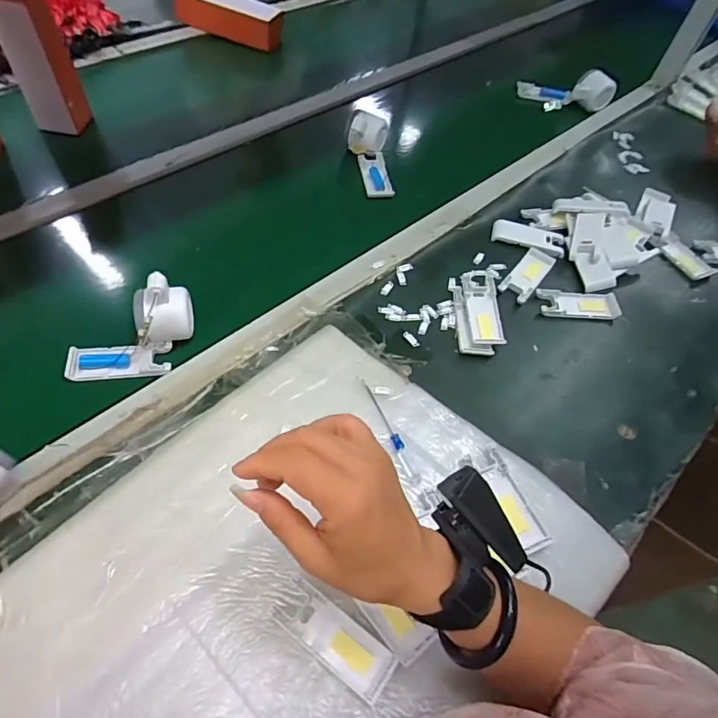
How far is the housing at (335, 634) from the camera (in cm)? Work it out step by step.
Edge pixels: (280, 596), (386, 685)
Physical span across the view ≈ 11.2 cm
Apparent span = √((386 − 280)² + (685 − 596)²) = 138 px
Focal length ≈ 480 px
Distance = focal length × physical span ÷ apparent span = 480 × 11.2 ÷ 138 = 39.0 cm
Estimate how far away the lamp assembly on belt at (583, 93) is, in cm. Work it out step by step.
Edge pixels: (517, 96), (615, 80)
Physical span across the view ≈ 19.1 cm
Apparent span = √((615 − 517)² + (96 − 80)²) = 99 px
Distance = focal length × physical span ÷ apparent span = 480 × 19.1 ÷ 99 = 92.6 cm
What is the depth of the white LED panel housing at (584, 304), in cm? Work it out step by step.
Edge pixels: (540, 307), (621, 312)
Physical span across the view ≈ 10.7 cm
Apparent span = √((621 − 540)² + (312 − 307)²) = 81 px
Distance = focal length × physical span ÷ apparent span = 480 × 10.7 ÷ 81 = 63.4 cm
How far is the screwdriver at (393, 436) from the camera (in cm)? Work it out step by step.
Edge pixels: (365, 381), (412, 481)
Physical span across the view ≈ 11.5 cm
Apparent span = √((412 − 365)² + (481 − 381)²) = 110 px
Distance = focal length × physical span ÷ apparent span = 480 × 11.5 ÷ 110 = 50.2 cm
